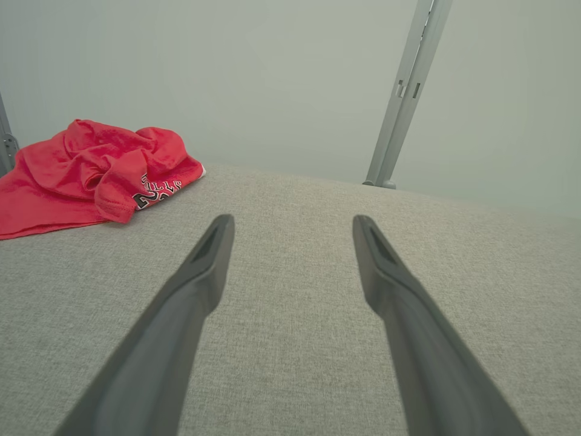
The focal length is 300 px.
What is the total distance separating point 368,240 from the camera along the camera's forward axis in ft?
0.305

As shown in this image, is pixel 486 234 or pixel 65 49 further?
pixel 65 49

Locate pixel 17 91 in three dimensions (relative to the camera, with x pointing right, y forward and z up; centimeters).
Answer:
(-67.9, 68.0, 31.5)

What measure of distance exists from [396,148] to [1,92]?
1015 millimetres

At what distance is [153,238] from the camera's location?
285 millimetres

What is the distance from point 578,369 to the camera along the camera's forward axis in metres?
0.231

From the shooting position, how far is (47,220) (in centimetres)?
28.5

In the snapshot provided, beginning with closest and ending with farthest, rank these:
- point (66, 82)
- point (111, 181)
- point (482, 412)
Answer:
point (482, 412) → point (111, 181) → point (66, 82)

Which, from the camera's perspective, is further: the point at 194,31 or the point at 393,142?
the point at 393,142

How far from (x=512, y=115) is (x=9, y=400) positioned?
0.974 meters

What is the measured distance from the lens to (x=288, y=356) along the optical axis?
0.684ft

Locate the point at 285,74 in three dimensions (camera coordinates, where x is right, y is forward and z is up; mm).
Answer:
(-11, 670, 332)

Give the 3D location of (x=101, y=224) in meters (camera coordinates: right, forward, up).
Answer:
(-0.191, 0.292, -0.007)

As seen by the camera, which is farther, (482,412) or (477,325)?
(477,325)

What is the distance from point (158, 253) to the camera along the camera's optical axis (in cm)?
26.9

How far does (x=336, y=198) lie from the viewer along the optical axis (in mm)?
408

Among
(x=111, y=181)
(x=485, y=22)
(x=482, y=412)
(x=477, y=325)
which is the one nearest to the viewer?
(x=482, y=412)

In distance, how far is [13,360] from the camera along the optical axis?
179mm

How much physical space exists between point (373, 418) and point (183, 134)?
72.9cm

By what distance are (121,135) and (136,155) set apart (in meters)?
0.077

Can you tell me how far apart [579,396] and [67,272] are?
1.344 feet

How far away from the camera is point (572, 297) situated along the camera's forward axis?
0.300m

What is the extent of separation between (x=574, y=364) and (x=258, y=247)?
0.927ft
